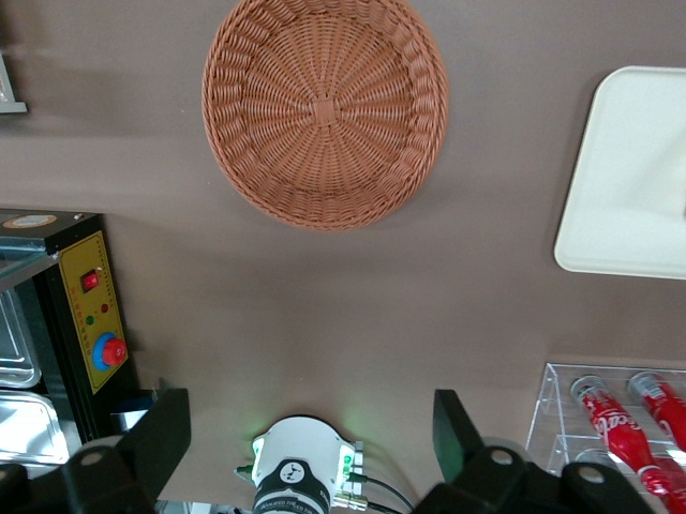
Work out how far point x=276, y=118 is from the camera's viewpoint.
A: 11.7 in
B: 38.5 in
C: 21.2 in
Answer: C: 21.2 in
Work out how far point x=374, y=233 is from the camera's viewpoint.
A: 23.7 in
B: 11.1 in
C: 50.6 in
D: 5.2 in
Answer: A: 23.7 in
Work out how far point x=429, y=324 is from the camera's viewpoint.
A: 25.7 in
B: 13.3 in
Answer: A: 25.7 in
